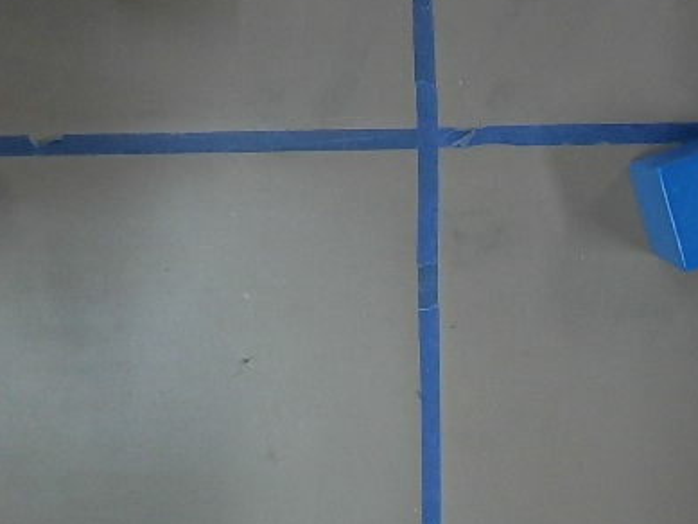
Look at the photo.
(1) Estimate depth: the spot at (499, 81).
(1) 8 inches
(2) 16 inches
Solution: 2
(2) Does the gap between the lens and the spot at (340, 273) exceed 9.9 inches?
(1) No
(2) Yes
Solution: 2
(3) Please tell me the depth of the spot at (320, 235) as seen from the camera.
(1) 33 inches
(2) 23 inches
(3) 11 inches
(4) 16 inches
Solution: 4
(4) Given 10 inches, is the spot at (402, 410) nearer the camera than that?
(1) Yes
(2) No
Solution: 2
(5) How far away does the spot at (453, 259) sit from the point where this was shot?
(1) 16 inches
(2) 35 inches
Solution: 1
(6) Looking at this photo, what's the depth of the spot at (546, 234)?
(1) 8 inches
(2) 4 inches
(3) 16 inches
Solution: 3
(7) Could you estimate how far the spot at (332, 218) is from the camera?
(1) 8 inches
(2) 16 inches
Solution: 2
